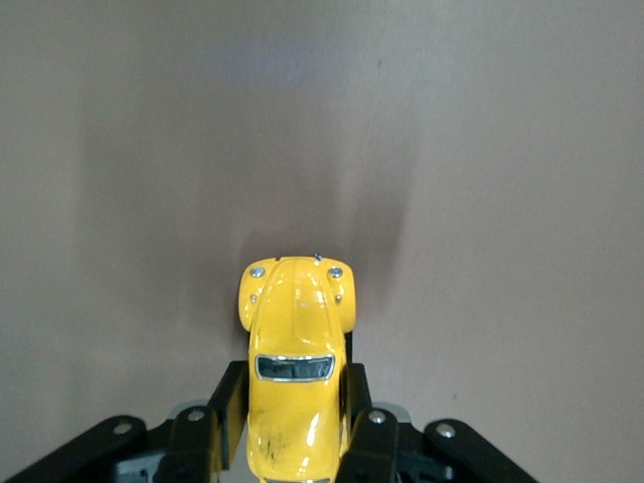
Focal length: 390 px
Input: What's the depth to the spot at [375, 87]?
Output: 0.160 metres
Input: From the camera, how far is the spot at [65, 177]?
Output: 0.161 metres
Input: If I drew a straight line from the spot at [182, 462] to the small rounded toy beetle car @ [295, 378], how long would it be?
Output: 0.059 metres
